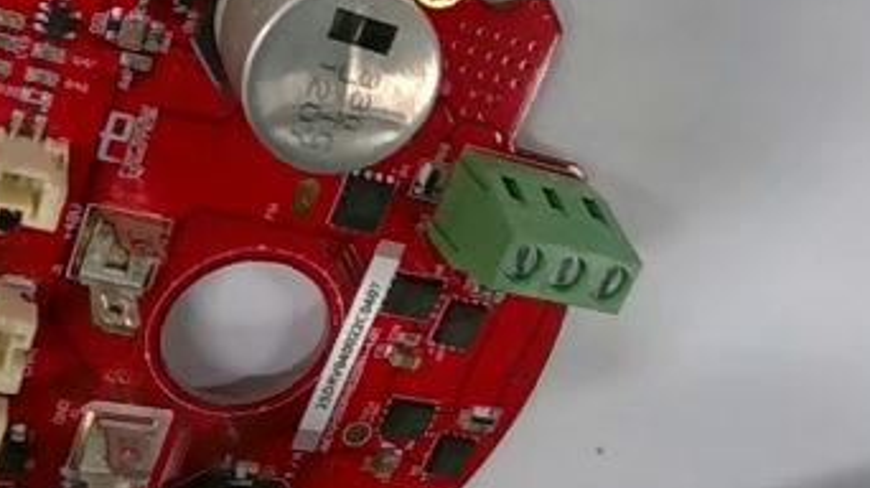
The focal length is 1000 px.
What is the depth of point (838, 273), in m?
0.120
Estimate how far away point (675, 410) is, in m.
0.125
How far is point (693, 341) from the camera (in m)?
0.122
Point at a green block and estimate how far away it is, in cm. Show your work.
Location: (517, 227)
Endpoints: (441, 201), (637, 271)
Size in the image = √((637 − 441)² + (271 − 201)²) = 208 px
Physical size ≈ 2.0 cm
Distance = focal length × physical size ÷ size in the image = 1000 × 2.0 ÷ 208 = 9.6 cm
